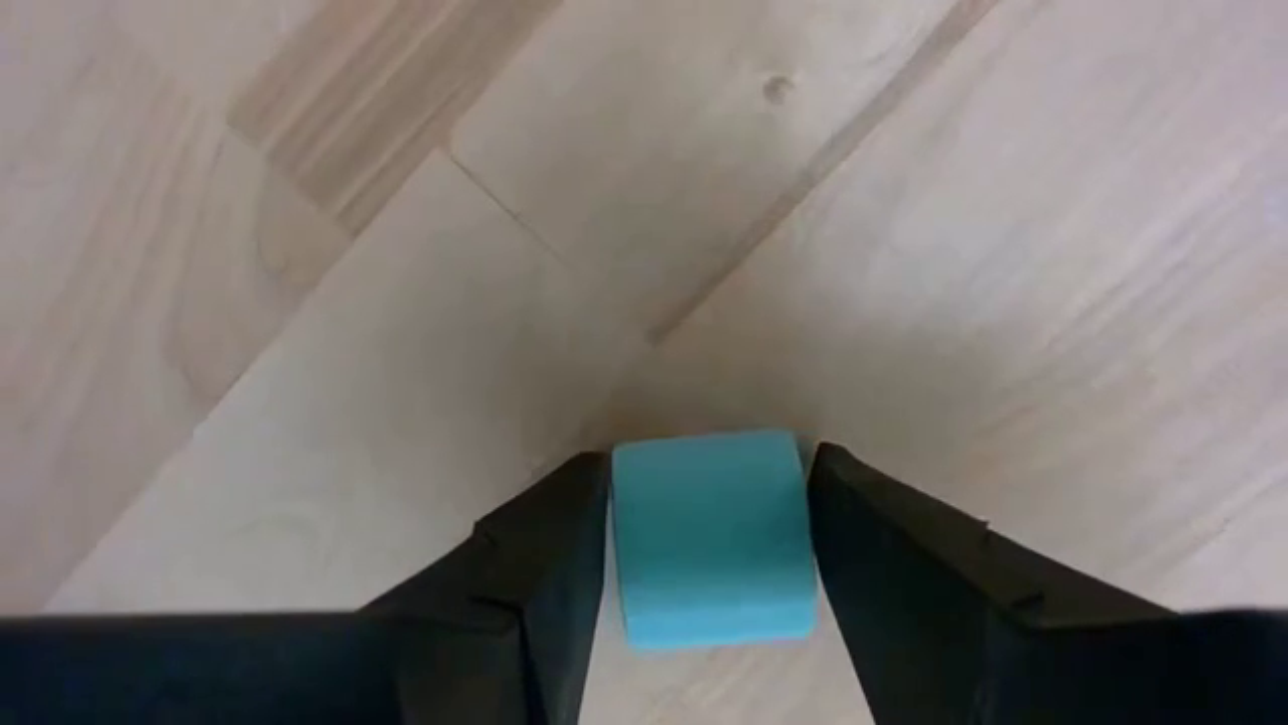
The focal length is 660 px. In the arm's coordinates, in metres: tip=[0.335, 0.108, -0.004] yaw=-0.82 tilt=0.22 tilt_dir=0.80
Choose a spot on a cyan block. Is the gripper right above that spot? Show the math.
Cyan block: at (717, 583)
Where the gripper would land: (712, 478)
Gap right in the image ≈ 0.000 m
Gap up in the image ≈ -0.011 m
Image right, in the arm's axes = (cos(yaw), sin(yaw)) = (cos(-0.82), sin(-0.82)) = (0.682, -0.731)
Image up, in the arm's axes = (-sin(yaw), cos(yaw)) = (0.731, 0.682)
Move = gap right * image right + gap up * image up = 0.000 * (0.682, -0.731) + (-0.011) * (0.731, 0.682) = (-0.008, -0.008) m
New position = tip + move = (0.335, 0.108) + (-0.008, -0.008) = (0.327, 0.100) m
Distance to move = sqrt((-0.008)^2 + (-0.008)^2) = 0.011 m
Lined up (within 0.02 m)? 0.011 < 0.02, so yes
